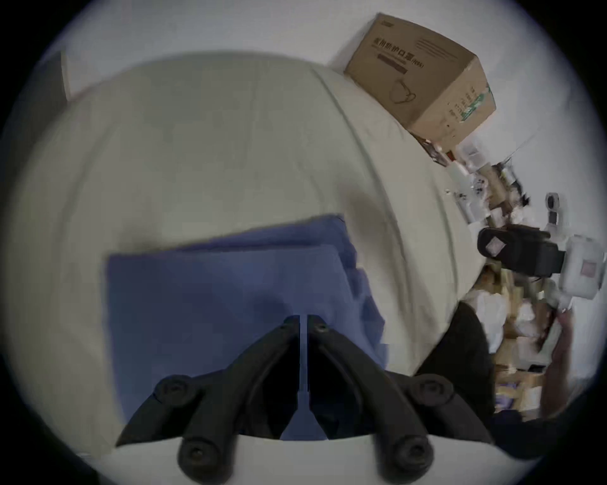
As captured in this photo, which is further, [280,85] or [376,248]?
[280,85]

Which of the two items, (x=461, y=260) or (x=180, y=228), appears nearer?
(x=180, y=228)

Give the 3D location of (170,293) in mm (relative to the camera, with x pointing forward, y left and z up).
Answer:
(121, 113, -43)

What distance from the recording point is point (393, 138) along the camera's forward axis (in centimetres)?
40.4

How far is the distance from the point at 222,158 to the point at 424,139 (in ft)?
2.63

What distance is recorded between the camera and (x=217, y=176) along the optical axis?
7.26 inches

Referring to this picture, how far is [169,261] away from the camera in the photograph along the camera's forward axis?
0.13 m

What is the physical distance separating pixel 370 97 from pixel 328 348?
2.673 feet

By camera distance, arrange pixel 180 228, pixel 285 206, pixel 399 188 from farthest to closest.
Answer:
pixel 399 188
pixel 285 206
pixel 180 228

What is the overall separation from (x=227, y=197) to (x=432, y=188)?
0.47 meters

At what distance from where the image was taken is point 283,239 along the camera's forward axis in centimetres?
18.5

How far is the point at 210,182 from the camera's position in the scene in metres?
0.18

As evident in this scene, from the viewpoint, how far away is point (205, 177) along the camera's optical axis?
7.02 inches

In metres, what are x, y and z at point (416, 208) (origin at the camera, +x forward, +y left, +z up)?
(0.304, -0.221, 0.068)

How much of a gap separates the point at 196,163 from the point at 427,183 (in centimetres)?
49.7

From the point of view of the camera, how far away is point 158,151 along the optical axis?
167mm

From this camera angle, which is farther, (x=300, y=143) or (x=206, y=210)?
(x=300, y=143)

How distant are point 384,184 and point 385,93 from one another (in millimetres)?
870

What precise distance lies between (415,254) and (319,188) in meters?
0.18

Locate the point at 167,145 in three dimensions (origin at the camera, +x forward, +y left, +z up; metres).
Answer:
(0.174, 0.186, 0.133)

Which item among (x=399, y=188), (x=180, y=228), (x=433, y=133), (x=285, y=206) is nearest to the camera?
(x=180, y=228)

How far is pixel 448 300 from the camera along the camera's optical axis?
25.5 centimetres

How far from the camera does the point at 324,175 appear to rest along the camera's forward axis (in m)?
0.24
